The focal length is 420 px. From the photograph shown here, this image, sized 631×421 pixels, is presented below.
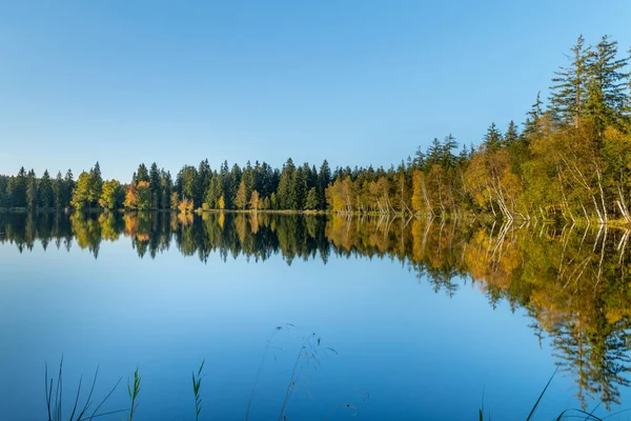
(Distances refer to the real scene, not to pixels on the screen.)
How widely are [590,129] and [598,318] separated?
3238 cm

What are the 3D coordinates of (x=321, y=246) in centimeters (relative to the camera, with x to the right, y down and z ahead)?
(38, 240, 2767)

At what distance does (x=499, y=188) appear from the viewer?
52062 millimetres

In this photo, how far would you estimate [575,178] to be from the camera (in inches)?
1444

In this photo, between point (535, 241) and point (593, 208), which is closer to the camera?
point (535, 241)

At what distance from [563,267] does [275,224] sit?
42.3 metres

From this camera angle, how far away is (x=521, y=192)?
49.8 metres

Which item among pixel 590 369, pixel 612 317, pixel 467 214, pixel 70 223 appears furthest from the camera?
pixel 467 214

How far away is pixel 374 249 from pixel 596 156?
23.1 meters

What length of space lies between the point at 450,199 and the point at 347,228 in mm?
30824

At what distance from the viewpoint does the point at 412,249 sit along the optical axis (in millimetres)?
25734

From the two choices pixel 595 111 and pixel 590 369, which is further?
pixel 595 111

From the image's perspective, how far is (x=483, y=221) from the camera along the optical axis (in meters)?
58.3

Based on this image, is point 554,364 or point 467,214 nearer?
point 554,364

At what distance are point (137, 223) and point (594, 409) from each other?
5693 cm

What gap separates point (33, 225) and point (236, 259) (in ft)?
114

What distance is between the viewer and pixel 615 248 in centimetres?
2145

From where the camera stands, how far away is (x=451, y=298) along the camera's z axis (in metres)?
13.2

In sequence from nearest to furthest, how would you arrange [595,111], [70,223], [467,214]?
[595,111] < [70,223] < [467,214]

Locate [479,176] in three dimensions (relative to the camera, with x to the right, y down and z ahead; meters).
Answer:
(20.82, -4.35, 53.16)

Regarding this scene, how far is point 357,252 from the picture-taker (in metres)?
25.2

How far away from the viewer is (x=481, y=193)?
57.8 meters

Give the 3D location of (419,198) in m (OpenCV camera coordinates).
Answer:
(19.40, -2.26, 78.19)
